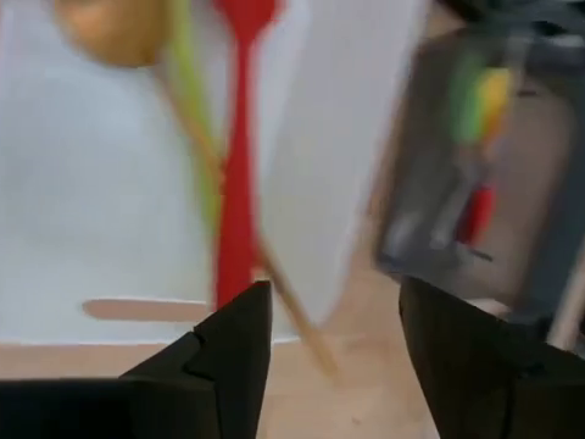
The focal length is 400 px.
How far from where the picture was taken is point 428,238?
0.30 meters

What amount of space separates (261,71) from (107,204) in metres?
0.11

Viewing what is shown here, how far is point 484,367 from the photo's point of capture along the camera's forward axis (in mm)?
65

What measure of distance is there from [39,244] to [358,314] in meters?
0.22

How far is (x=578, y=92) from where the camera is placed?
0.35 metres

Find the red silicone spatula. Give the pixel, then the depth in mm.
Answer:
(233, 145), 165 mm

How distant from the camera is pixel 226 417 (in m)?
0.06

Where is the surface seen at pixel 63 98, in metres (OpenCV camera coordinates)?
(-0.101, -0.054, 0.175)

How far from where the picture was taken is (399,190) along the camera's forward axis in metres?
0.28

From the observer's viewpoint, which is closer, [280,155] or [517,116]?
[280,155]

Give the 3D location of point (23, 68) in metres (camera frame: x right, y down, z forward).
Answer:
(-0.113, -0.063, 0.166)

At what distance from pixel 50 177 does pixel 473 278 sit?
0.32 metres

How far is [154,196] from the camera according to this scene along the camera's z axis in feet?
0.67

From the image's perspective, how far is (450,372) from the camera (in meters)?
0.08

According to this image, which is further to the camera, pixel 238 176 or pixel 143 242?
pixel 143 242

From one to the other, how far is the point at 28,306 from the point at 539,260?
1.322 ft

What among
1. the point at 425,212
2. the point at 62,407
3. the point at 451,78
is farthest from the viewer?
the point at 425,212

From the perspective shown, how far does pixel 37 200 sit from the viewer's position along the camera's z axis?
0.18 meters
